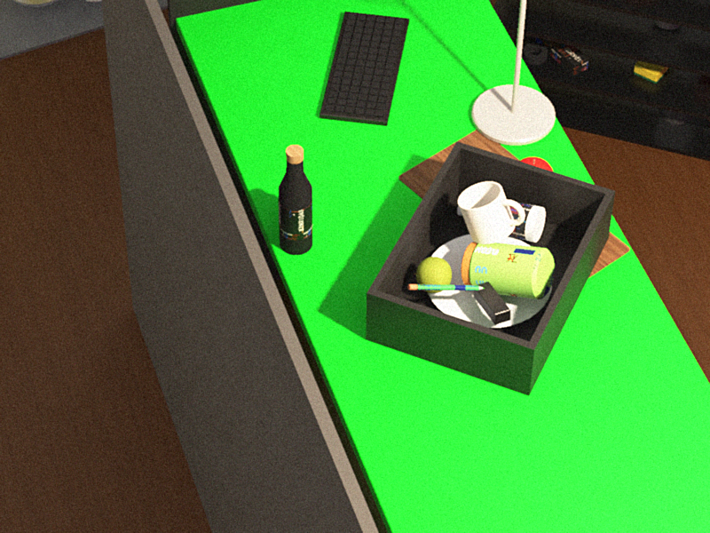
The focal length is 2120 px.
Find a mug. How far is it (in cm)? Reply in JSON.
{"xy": [488, 212], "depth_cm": 362.7}
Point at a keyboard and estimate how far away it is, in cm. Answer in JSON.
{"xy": [365, 68], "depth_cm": 408.8}
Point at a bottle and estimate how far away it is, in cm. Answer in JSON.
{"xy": [295, 205], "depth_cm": 368.6}
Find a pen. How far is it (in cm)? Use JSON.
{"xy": [444, 287], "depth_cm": 358.7}
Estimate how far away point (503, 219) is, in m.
3.648
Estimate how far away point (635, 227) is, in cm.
499.0
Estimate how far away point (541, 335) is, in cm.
349.8
